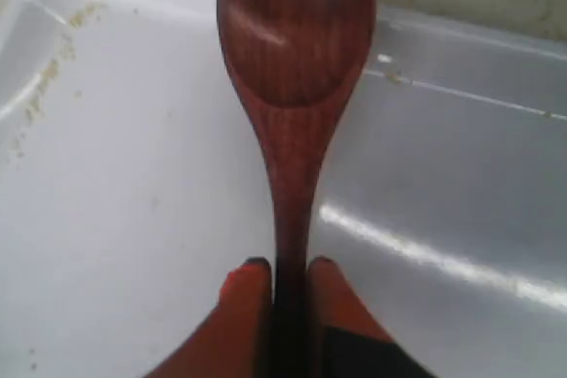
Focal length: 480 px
From the wrist camera's view, toward which side should the tray at <122, 196> be moved to get in line with the gripper?
right

Going by the image alone, is the spoon at <296, 40> on the right or the left of the tray at <122, 196>?
right

Would the gripper fingertips undershoot the tray at <122, 196> given a forward move of 2 centimeters? True or false?
true

Tell me whether the spoon at <296, 40> needs to go down or up in the image to reach the tray at <122, 196>.
down

The tray at <122, 196> is the target. Does the spoon at <296, 40> need to go farther from the camera or closer to it to reach it? Answer with one word.
farther

